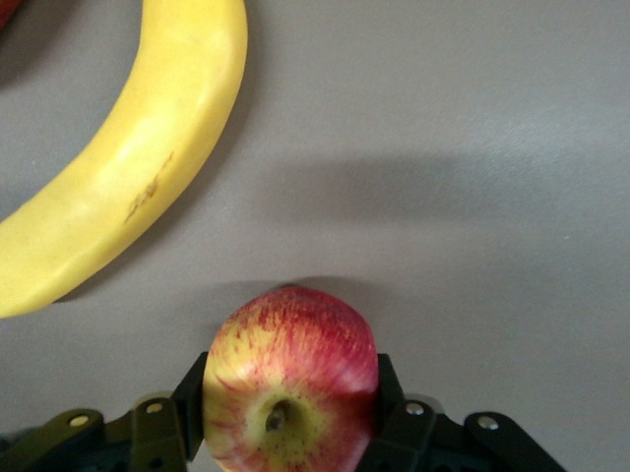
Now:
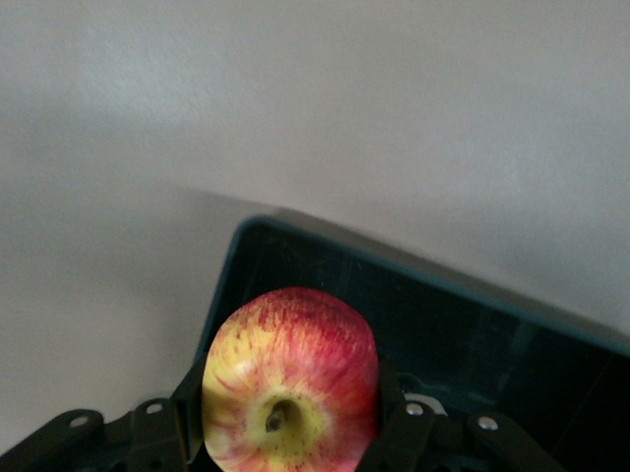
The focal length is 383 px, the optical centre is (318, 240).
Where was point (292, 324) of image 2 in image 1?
moved
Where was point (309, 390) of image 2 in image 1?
moved
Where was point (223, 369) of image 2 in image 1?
moved
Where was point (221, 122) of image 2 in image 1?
[588, 325]
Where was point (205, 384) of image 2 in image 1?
on the gripper
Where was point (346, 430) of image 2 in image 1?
moved
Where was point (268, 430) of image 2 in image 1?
moved
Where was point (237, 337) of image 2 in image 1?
moved
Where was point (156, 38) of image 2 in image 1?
[478, 244]
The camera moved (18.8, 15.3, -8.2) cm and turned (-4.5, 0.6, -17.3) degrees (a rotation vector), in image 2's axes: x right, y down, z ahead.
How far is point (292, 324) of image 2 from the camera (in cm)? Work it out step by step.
Match in image 1: it moved, so can't triangulate
Depth ≈ 12.7 cm
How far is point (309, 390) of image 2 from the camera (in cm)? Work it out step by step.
Match in image 1: it moved, so can't triangulate
Depth ≈ 11.9 cm
